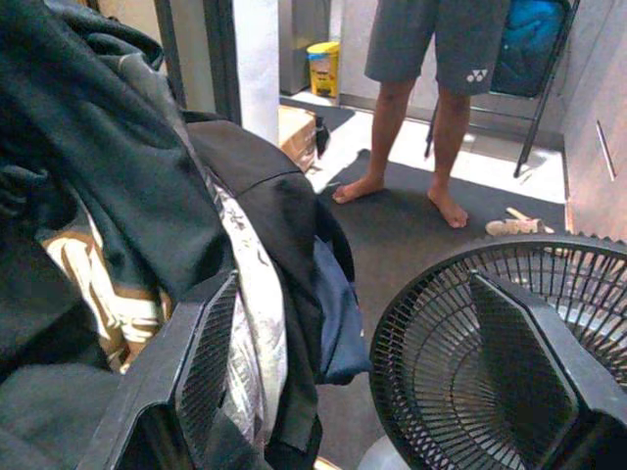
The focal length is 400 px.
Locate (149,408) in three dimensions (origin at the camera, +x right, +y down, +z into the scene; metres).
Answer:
(-0.028, 0.030, 0.066)

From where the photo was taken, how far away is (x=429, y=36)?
3.331 ft

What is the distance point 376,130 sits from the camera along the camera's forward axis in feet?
3.932

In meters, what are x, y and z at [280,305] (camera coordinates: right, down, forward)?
(-0.017, 0.038, 0.204)

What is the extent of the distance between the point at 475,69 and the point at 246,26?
1.916 ft

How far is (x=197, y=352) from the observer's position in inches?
3.02

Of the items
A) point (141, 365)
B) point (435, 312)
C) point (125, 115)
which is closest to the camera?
point (141, 365)

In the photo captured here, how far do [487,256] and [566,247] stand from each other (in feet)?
0.206

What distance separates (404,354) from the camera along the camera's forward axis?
41.7 cm

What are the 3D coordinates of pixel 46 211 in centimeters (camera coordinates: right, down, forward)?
(-11.6, -0.9, 16.9)

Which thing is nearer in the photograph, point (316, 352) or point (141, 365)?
point (141, 365)

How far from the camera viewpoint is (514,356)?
0.286 ft

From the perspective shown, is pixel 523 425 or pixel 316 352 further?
pixel 316 352

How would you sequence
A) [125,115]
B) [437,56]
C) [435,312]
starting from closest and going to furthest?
1. [125,115]
2. [435,312]
3. [437,56]

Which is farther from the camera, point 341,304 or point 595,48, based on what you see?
point 595,48

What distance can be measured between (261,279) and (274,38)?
0.979 m

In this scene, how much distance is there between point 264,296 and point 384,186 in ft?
3.872

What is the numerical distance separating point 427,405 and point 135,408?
40.4 centimetres

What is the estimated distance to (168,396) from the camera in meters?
0.067

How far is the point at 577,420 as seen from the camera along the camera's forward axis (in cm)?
6.6

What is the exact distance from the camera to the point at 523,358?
0.083 m

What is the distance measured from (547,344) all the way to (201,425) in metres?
0.071

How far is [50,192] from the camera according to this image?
6.57 inches
